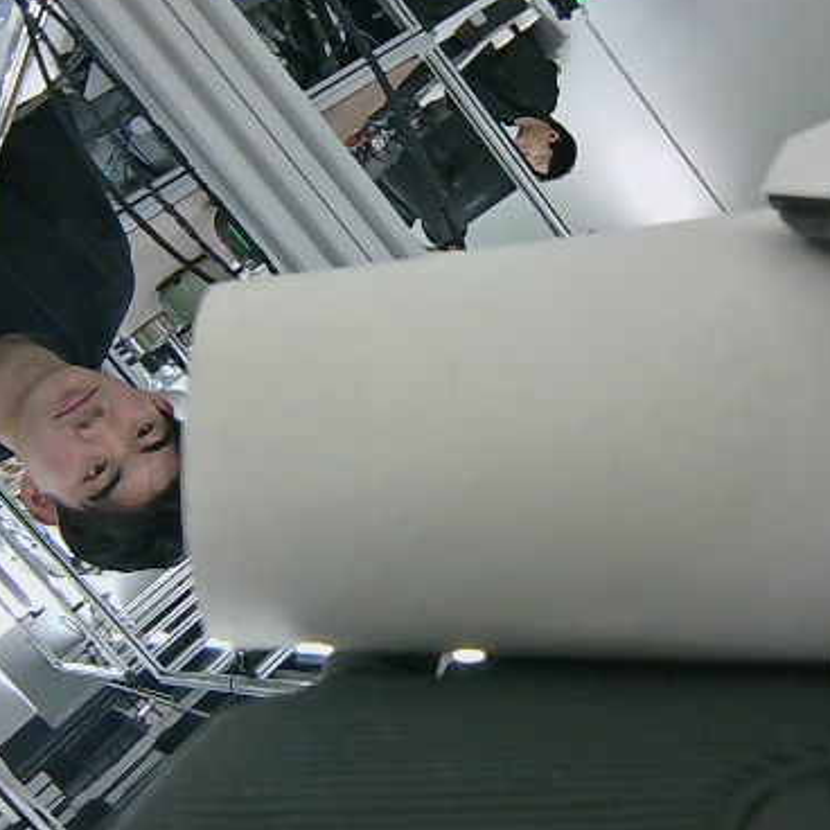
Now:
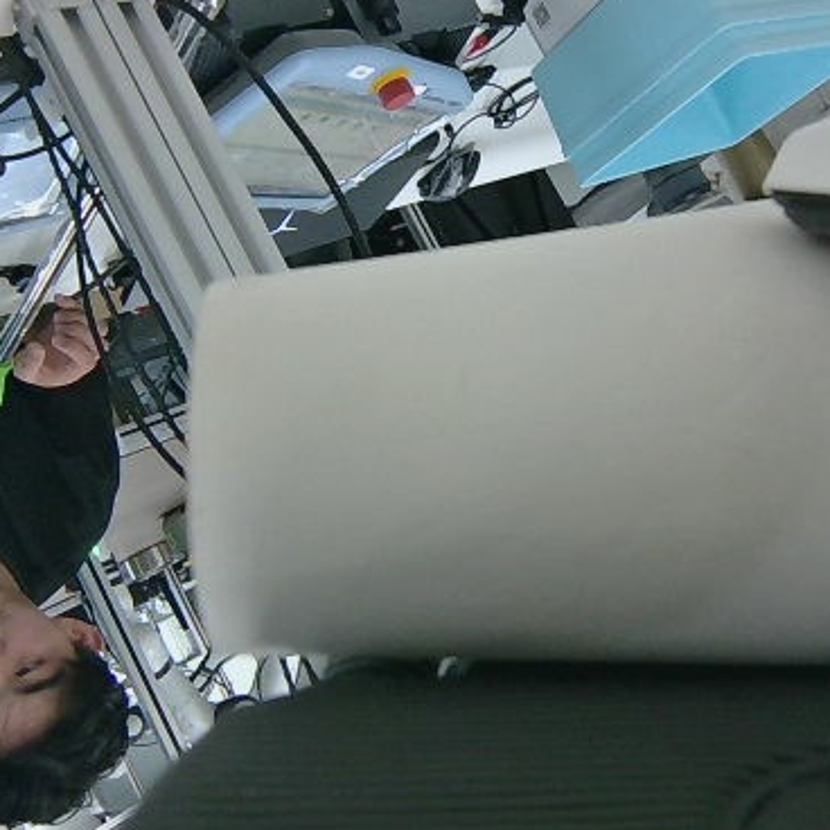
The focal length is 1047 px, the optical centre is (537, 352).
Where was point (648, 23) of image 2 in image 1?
out of view
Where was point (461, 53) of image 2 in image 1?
out of view
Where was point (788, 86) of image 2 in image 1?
out of view
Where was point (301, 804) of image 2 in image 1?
on the gripper
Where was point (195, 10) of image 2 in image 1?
out of view
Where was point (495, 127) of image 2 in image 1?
out of view
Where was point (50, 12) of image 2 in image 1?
out of view
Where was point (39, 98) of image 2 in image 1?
out of view
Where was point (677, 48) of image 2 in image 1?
out of view
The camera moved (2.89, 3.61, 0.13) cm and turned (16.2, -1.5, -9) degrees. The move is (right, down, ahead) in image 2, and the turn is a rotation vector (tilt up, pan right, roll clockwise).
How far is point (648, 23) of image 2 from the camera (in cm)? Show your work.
Same point in image 1: out of view, so can't triangulate
Depth ≈ 92.6 cm
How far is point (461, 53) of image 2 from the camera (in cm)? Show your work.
Same point in image 1: out of view, so can't triangulate
Depth ≈ 94.4 cm
